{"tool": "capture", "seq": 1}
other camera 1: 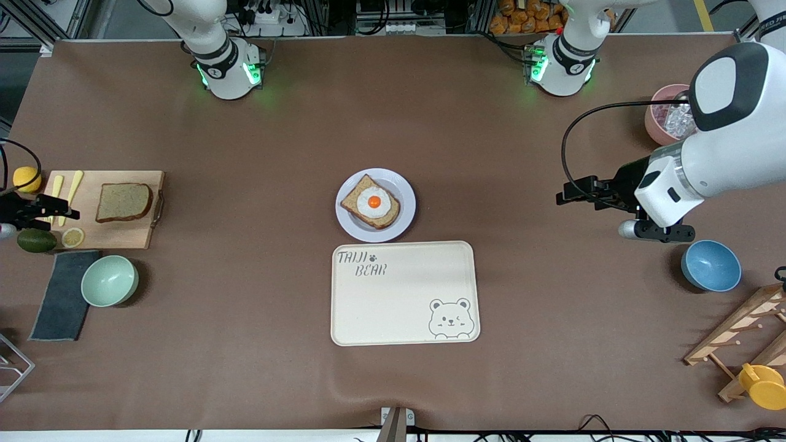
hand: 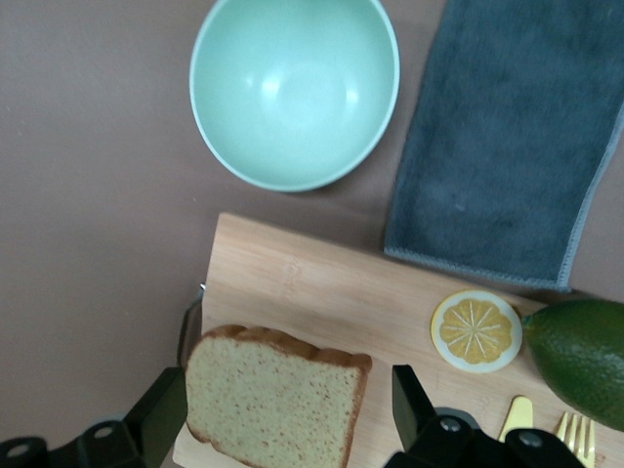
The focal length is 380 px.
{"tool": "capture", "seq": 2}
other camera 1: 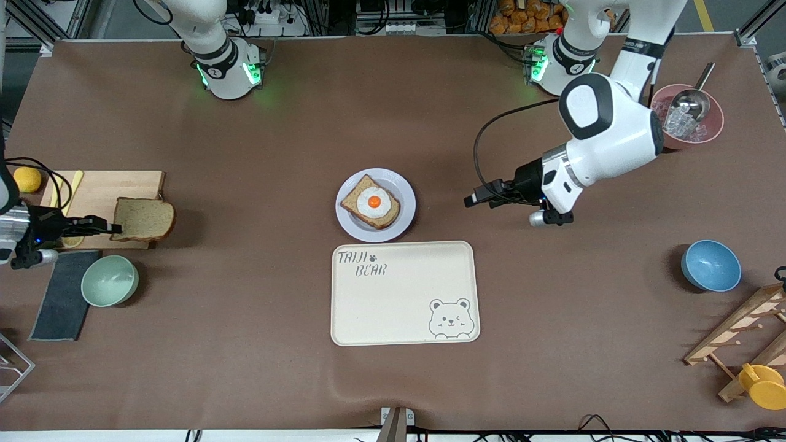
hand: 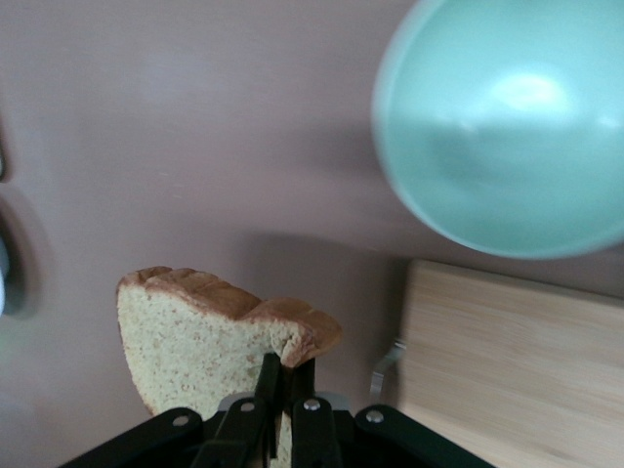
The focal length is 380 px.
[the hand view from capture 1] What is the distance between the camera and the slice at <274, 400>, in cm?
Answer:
29.0
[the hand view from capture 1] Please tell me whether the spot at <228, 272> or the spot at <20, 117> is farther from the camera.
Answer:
spot at <20, 117>
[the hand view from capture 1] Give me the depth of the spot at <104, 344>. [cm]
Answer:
35.9
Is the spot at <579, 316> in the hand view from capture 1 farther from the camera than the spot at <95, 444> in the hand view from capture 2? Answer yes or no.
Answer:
no
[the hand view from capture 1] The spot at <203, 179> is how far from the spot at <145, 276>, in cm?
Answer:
10.5
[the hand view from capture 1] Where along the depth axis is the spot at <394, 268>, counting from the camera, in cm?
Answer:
26.8
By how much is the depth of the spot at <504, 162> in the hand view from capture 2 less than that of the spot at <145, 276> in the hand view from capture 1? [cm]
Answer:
12.7
